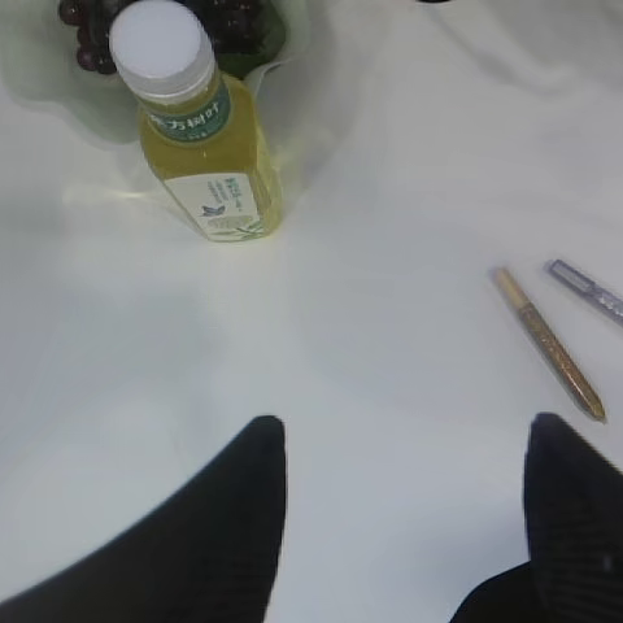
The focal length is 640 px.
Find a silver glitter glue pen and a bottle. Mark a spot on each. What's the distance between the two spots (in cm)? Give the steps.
Silver glitter glue pen: pixel (609, 304), depth ≈ 46.5 cm
Bottle: pixel (203, 139), depth ≈ 31.7 cm
Difference in the image plane ≈ 26.4 cm
Depth difference = 46.5 - 31.7 = 14.8 cm
Straight-line distance = √(difference in the image plane² + depth difference²) = √(26.4² + 14.8²) = 30.3 cm
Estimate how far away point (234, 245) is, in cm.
46.1
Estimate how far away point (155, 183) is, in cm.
46.6
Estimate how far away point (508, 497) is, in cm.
43.8
